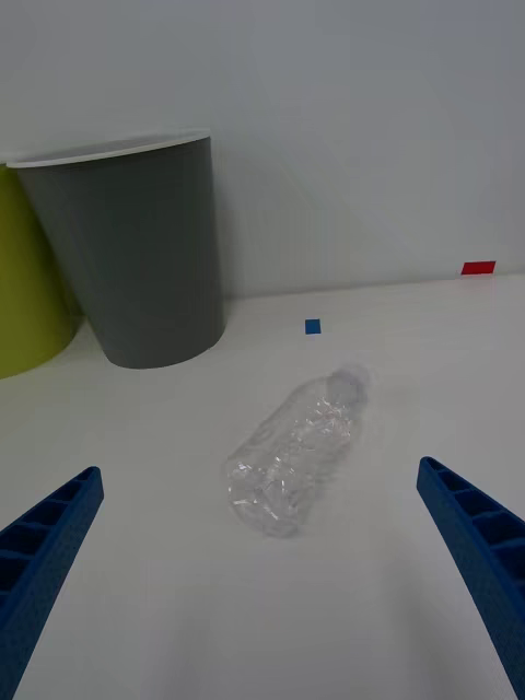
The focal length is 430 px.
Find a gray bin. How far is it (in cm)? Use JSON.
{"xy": [139, 244], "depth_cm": 40.9}
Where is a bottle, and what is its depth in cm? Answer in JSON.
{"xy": [273, 479], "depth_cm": 33.3}
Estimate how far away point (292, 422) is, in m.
0.385
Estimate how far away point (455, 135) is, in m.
0.516
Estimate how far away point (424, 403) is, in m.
0.389
